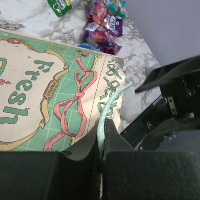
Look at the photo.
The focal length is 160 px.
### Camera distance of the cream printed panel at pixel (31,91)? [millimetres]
172 millimetres

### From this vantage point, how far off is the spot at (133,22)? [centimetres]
80.0 centimetres

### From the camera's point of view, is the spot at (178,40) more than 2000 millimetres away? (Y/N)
N

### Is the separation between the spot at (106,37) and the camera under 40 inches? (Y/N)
Y

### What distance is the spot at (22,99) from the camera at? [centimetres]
16.5 centimetres

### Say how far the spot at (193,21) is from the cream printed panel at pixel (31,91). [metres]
0.758 metres

